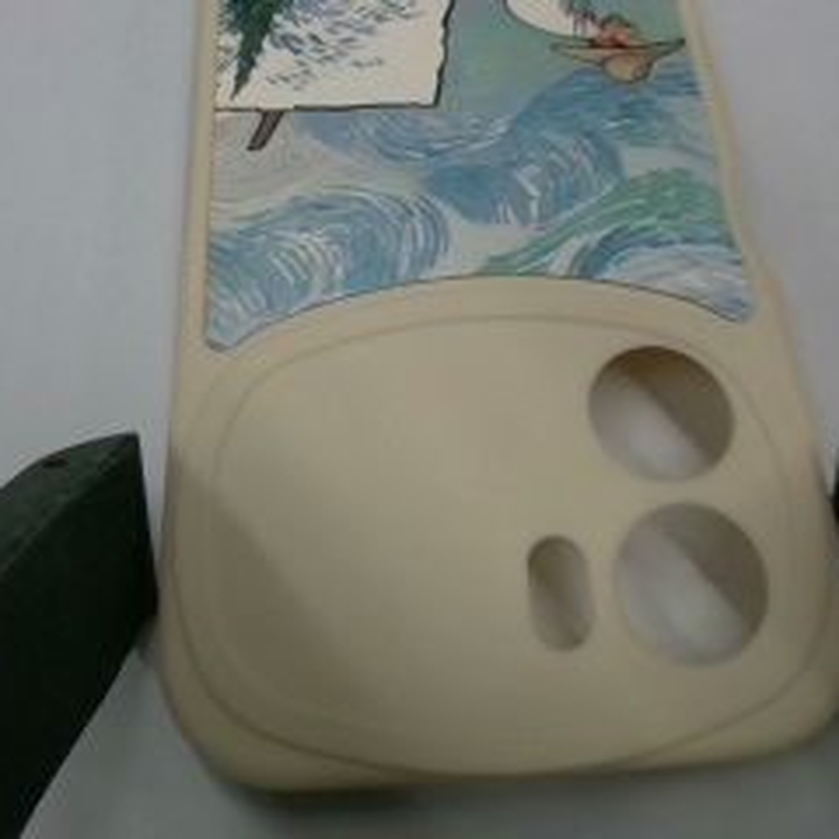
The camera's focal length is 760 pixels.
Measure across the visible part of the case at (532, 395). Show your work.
True span ≈ 7.2 cm
Opposite edges: (173, 395), (802, 395)
Apparent span = 802 - 173 = 629 px
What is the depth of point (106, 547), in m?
0.078
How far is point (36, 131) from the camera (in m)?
0.156
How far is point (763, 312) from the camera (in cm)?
8.8
